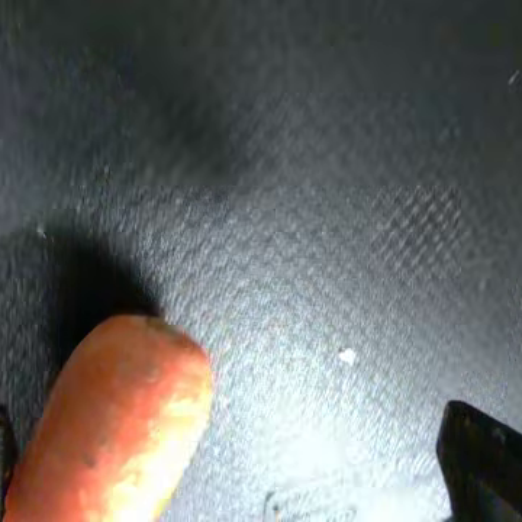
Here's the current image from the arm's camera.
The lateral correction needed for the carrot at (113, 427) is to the left.
